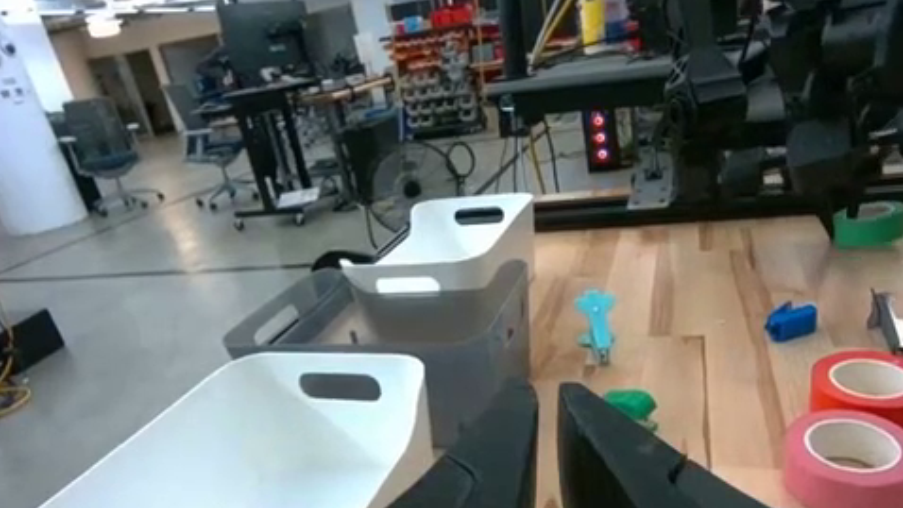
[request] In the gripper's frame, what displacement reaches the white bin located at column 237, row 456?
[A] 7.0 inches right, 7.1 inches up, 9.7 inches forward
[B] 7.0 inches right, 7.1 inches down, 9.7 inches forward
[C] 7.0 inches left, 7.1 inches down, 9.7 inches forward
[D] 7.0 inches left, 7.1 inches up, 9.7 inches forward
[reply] C
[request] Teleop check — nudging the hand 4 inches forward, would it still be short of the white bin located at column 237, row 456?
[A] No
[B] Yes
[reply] B
